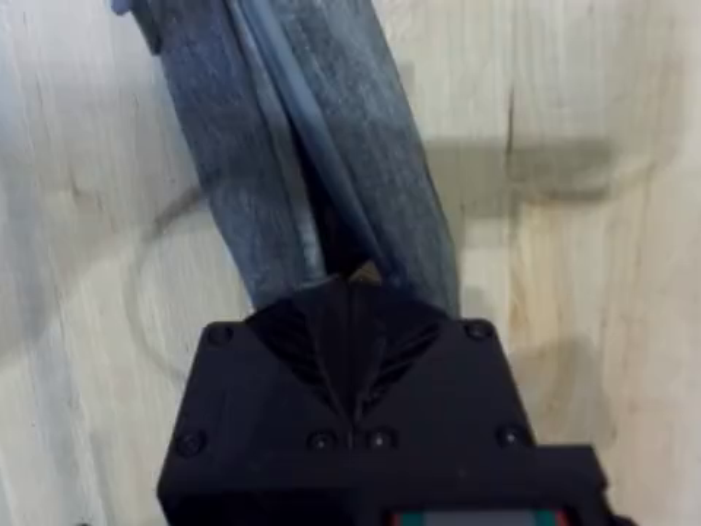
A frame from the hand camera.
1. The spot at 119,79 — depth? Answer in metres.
0.246 m.
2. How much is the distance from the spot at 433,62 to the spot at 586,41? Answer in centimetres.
6.8 cm.
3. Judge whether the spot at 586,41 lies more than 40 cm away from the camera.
No.
